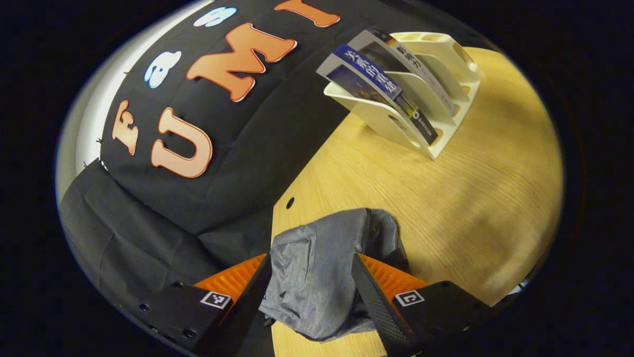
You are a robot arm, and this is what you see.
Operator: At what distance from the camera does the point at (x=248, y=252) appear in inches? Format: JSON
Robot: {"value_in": 35}
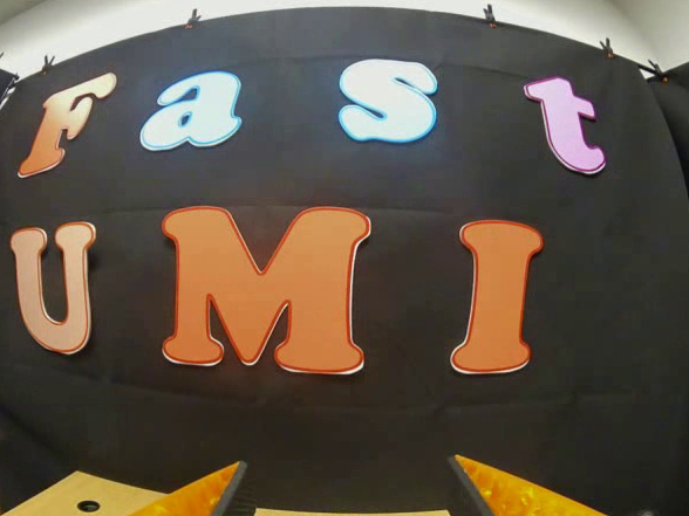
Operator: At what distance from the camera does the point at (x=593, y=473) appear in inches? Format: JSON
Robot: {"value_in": 23}
